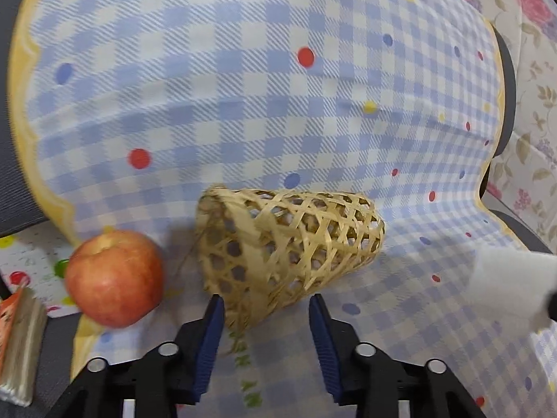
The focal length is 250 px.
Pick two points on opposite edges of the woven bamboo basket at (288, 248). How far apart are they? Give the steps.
Actual size ≈ 13.0 cm
Opposite edges: (203, 273), (348, 192)
Size in the image = √((348 - 203)² + (273 - 192)²) = 166 px
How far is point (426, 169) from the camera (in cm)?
24.9
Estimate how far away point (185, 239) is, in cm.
19.8
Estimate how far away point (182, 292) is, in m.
0.19
